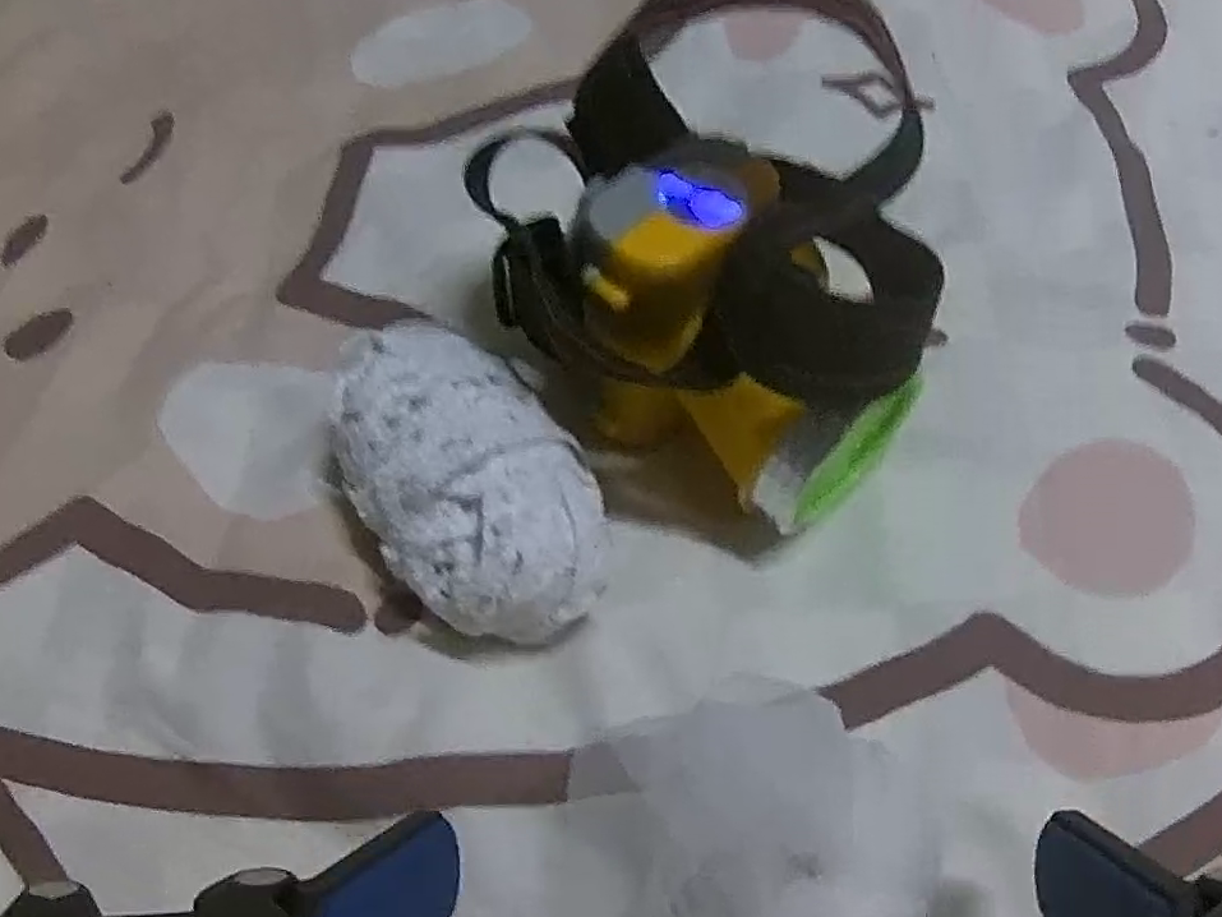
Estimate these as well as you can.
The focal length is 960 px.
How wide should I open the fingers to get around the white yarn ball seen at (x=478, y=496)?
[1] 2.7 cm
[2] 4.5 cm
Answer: [2]
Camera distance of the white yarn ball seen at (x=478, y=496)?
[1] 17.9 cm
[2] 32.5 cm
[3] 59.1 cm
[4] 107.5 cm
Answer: [1]
